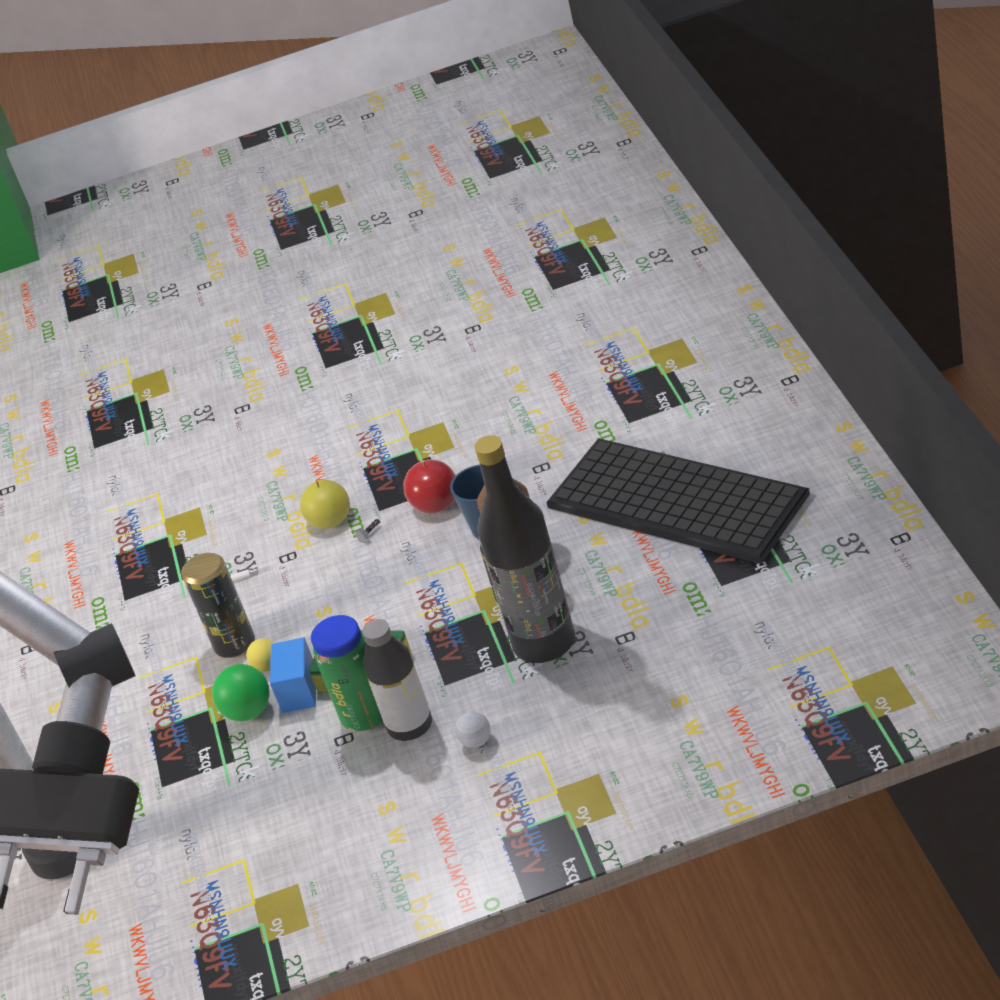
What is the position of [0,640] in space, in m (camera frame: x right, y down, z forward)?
(-0.636, 0.179, 2.582)

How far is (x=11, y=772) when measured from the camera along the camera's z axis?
1.847 meters

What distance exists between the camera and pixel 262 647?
240.9cm

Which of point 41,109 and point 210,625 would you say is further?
point 41,109

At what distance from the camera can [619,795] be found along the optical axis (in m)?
2.169

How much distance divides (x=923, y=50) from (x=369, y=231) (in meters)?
1.031

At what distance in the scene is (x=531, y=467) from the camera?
261.4 centimetres

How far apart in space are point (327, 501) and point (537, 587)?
0.408 meters

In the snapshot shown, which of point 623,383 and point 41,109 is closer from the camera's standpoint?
point 623,383

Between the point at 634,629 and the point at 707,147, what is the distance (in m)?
0.822

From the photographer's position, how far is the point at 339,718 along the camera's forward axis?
232.3cm

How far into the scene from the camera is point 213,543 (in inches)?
103.80

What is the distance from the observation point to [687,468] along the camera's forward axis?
252.0 centimetres

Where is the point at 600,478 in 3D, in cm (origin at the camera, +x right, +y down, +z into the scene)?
(12.6, -2.7, 254.2)

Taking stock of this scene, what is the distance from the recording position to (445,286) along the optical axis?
2968 millimetres

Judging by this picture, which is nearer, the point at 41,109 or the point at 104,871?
the point at 104,871

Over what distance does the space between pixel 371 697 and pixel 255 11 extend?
3.594m
